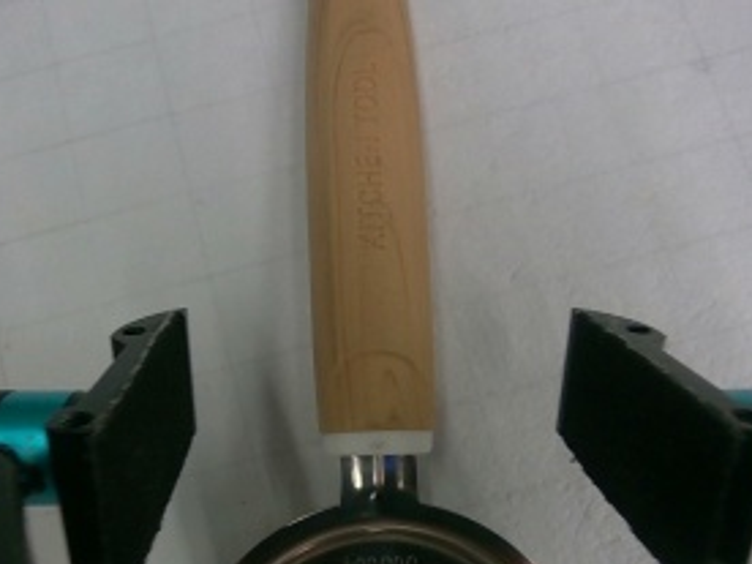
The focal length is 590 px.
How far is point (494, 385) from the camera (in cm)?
12.2
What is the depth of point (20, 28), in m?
0.138
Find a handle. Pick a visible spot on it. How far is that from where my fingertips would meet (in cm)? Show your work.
Where the fingertips would meet: pixel (362, 360), depth: about 11.2 cm
Handle: pixel (369, 219), depth: about 10.8 cm
Forward = object depth - fingertip depth = 10.8 - 11.2 = -0.4 cm
Right of the fingertips: about 0.1 cm
Down from the fingertips: about -2.6 cm
Straight-line distance = sqrt(forward^2 + right^2 + down^2) = sqrt((-0.4)^2 + 0.1^2 + (-2.6)^2) = 2.6 cm
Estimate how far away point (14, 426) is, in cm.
7.4
